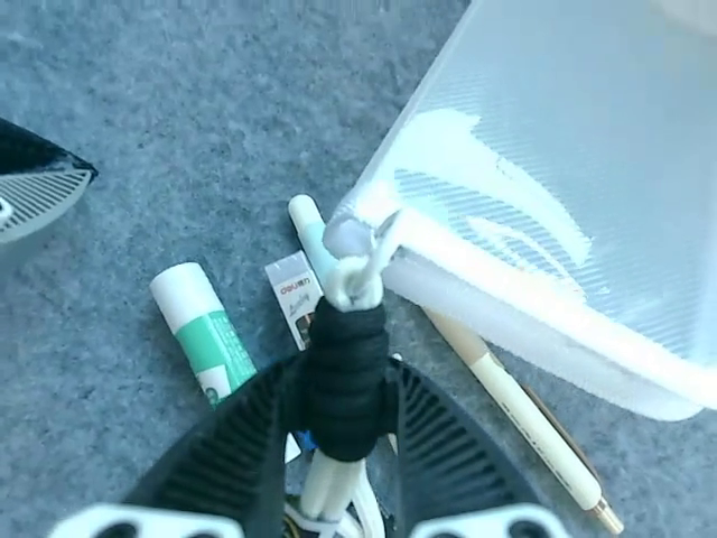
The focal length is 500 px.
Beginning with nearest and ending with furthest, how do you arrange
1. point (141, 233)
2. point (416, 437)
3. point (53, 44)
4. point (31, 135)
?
point (416, 437), point (31, 135), point (141, 233), point (53, 44)

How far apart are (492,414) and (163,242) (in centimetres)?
14.4

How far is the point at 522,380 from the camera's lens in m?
0.193

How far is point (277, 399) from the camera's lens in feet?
0.343

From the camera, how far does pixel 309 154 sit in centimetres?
21.4

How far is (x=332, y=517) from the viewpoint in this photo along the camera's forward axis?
0.373 ft

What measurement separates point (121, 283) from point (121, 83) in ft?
0.292

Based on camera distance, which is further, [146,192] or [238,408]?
[146,192]

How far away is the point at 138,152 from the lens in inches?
8.28

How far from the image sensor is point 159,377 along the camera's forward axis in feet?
0.614

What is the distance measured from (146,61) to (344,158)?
0.322 feet

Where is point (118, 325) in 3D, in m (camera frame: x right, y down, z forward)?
(-0.096, 0.021, 0.192)

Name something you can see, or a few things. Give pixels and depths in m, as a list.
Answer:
- green-and-white glue stick (206, 337): 0.175 m
- pencil (523, 417): 0.182 m
- small eraser (295, 295): 0.183 m

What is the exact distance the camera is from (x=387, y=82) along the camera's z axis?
0.740 ft

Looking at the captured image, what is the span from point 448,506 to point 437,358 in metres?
0.116

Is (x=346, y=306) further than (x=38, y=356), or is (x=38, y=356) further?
(x=38, y=356)

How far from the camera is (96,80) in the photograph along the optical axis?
0.218m

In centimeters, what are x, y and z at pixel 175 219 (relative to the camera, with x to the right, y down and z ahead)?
(-7.9, -2.0, 20.3)
